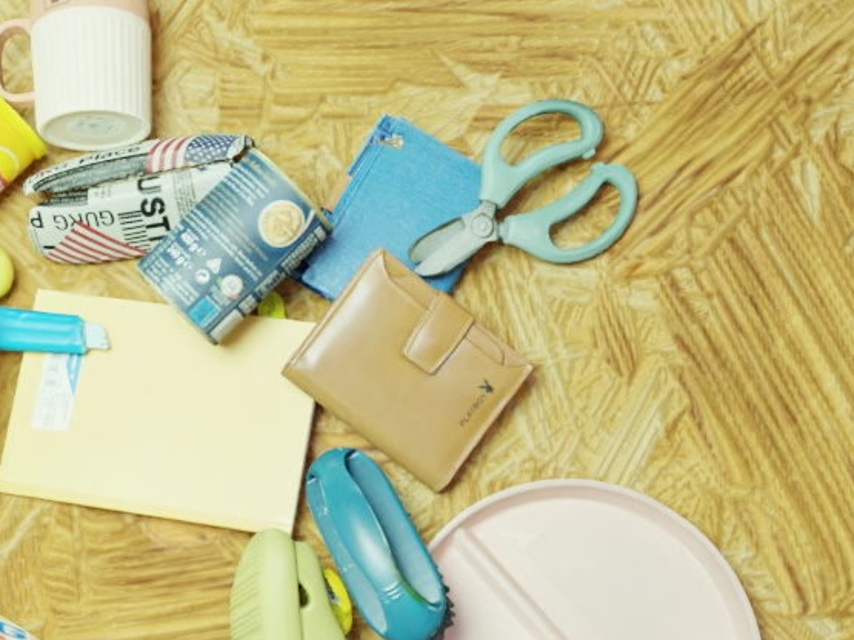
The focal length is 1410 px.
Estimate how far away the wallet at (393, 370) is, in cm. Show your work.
Edge pixels: (327, 311), (487, 432)
Physical size: about 13.0 cm
Size in pixels = sqrt((487 - 327)^2 + (432 - 311)^2) = 201 px
Depth = focal length * physical size / size in pixels = 1410 * 13.0 / 201 = 91.2 cm
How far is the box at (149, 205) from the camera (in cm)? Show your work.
Edge pixels: (30, 192), (252, 139)
Physical size: about 15.7 cm
Size in pixels = sqrt((252 - 30)^2 + (192 - 139)^2) = 228 px
Depth = focal length * physical size / size in pixels = 1410 * 15.7 / 228 = 97.1 cm
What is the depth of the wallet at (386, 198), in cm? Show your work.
Edge pixels: (429, 134), (329, 301)
Physical size: about 13.2 cm
Size in pixels = sqrt((429 - 329)^2 + (301 - 134)^2) = 195 px
Depth = focal length * physical size / size in pixels = 1410 * 13.2 / 195 = 95.4 cm
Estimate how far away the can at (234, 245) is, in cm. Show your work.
Edge pixels: (173, 307), (295, 186)
Physical size: about 11.1 cm
Size in pixels = sqrt((295 - 173)^2 + (307 - 186)^2) = 172 px
Depth = focal length * physical size / size in pixels = 1410 * 11.1 / 172 = 91.0 cm
